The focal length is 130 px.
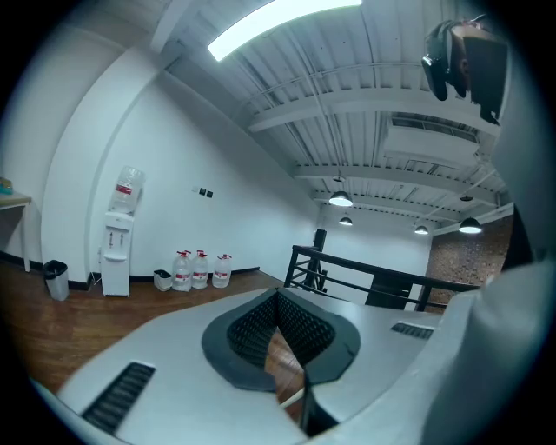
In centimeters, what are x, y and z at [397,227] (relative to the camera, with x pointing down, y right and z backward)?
(28.8, 449.9, -389.1)

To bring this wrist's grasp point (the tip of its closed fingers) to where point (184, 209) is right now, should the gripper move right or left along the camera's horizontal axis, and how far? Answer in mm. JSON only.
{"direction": "left", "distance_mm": 1226}

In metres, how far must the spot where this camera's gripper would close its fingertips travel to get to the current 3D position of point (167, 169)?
1.850

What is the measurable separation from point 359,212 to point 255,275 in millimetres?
4582

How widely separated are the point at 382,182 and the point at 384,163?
0.829 meters

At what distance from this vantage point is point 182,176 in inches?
55.73

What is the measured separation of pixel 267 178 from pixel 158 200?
1.987 meters

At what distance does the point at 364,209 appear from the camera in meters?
4.698

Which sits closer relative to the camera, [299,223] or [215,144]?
[215,144]

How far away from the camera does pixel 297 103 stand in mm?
1482

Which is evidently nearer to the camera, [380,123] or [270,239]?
[380,123]

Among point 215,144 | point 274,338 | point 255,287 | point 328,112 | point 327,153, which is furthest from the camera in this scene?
point 327,153

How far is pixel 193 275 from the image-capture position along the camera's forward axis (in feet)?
4.933

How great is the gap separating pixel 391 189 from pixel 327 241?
3063mm

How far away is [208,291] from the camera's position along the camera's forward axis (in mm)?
1544

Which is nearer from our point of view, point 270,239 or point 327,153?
point 327,153

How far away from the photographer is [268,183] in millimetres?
2752

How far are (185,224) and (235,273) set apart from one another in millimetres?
1354

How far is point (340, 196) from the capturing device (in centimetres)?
238.3

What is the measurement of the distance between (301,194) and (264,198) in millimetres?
1621

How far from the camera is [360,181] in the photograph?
10.244 ft

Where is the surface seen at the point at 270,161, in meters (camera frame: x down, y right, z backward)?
(-1.250, -0.142, -2.660)

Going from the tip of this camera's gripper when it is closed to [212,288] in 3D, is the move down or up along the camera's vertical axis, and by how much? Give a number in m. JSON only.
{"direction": "down", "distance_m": 0.944}

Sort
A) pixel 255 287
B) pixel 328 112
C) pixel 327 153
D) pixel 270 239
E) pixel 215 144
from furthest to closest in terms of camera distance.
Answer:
1. pixel 270 239
2. pixel 327 153
3. pixel 255 287
4. pixel 215 144
5. pixel 328 112

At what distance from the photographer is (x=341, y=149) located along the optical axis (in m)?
2.255

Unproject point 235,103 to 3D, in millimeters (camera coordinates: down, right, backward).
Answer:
(-1890, -674, -1670)

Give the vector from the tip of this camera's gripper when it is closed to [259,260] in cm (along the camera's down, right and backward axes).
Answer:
(87.6, -41.7, -278.6)
